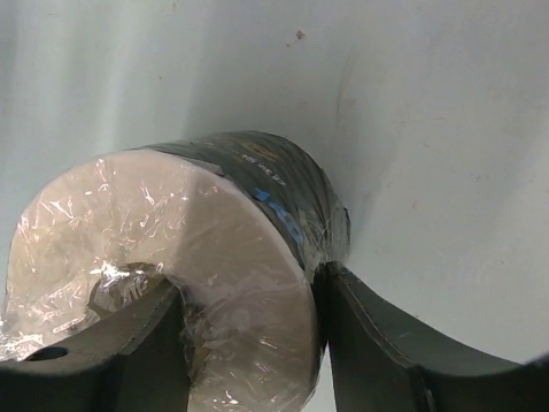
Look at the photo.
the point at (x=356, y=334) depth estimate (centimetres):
9.8
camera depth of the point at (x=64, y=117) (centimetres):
24.3
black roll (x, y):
(x=225, y=241)
